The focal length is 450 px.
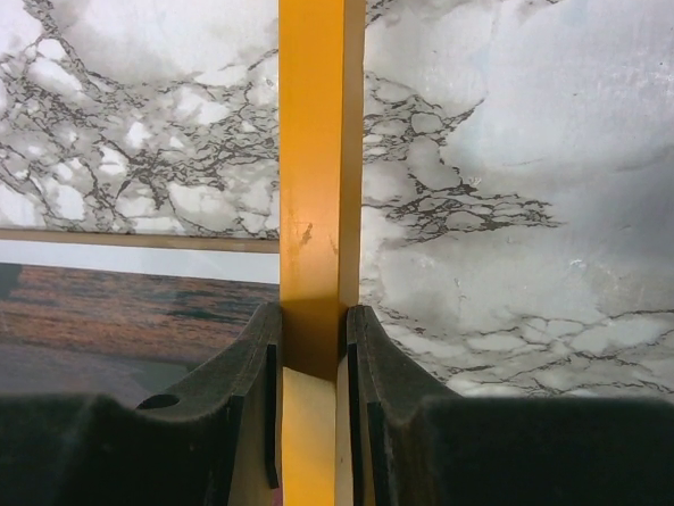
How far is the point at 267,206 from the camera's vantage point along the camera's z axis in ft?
0.714

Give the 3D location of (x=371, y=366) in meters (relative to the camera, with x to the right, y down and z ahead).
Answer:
(0.007, 0.023, 0.091)

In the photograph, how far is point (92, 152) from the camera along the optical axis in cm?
24.0

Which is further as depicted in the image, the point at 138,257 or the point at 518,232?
the point at 138,257

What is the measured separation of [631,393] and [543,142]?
118 mm

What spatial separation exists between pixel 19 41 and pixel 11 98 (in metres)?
0.032

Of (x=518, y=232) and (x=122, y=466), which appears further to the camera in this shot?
(x=518, y=232)

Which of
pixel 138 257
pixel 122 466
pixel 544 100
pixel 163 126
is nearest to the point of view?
pixel 122 466

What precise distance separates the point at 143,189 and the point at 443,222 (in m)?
0.157

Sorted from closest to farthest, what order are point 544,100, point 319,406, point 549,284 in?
point 319,406, point 544,100, point 549,284

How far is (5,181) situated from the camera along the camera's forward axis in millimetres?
268

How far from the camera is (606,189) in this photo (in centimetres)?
16.9

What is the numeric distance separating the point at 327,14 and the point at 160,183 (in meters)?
0.148

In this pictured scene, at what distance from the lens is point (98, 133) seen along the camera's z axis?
9.23 inches

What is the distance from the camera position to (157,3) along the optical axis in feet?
0.657

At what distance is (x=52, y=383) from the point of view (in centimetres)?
31.9

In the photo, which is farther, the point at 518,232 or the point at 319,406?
the point at 518,232

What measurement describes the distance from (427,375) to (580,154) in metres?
0.127

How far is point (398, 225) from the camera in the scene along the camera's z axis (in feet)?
0.657

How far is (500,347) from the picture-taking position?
0.205 meters

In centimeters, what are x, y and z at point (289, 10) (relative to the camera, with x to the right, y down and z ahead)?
(-1.3, -6.5, 12.0)

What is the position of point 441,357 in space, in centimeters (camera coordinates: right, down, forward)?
(5.1, 5.1, 21.6)

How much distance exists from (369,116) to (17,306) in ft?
0.896
